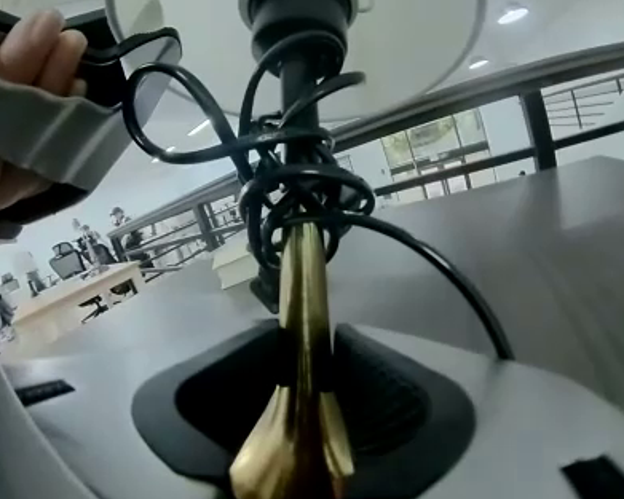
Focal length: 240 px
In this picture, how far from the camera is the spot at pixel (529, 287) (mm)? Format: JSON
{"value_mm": 195}
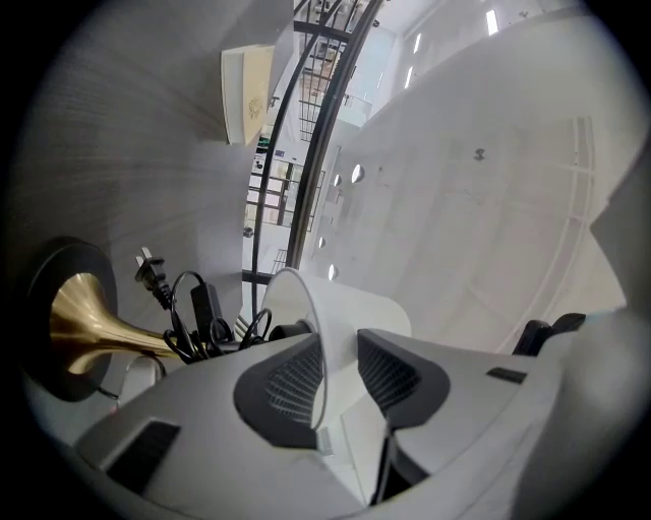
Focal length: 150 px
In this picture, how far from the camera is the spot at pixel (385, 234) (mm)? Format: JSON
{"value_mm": 4349}
